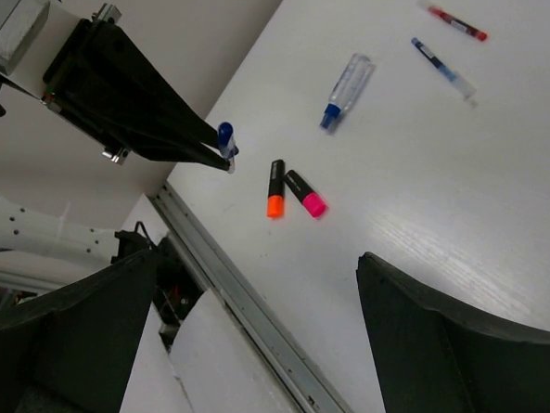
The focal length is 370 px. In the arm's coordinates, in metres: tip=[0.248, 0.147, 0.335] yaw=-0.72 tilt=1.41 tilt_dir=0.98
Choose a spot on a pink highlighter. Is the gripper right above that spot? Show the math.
Pink highlighter: at (313, 204)
Where the gripper would land: (463, 347)
Offset right in the image ≈ -0.154 m
Offset up in the image ≈ 0.213 m
Image right, in the arm's axes = (cos(yaw), sin(yaw)) = (cos(-0.72), sin(-0.72)) = (0.752, -0.659)
Image up, in the arm's axes = (-sin(yaw), cos(yaw)) = (0.659, 0.752)
Move = offset right × image right + offset up × image up = -0.154 × (0.752, -0.659) + 0.213 × (0.659, 0.752) = (0.025, 0.262) m
Goal = tip + move = (0.248, 0.147) + (0.025, 0.262) = (0.273, 0.409) m
Distance to move = √(0.025² + 0.262²) = 0.263 m
Lined up (within 0.02 m)? 0.263 ≥ 0.02, so no
